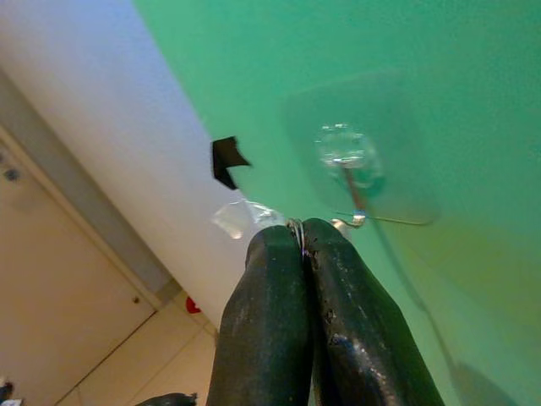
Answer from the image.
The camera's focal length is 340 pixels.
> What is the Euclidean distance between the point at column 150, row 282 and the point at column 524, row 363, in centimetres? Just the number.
105.3
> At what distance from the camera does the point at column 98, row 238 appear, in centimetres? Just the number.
96.8
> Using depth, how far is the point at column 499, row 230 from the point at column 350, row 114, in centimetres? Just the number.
5.7
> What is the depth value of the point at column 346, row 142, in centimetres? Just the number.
12.2
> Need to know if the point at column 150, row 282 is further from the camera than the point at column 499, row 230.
yes
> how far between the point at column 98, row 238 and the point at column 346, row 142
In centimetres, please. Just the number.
100.0
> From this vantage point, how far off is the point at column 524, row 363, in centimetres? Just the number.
13.0
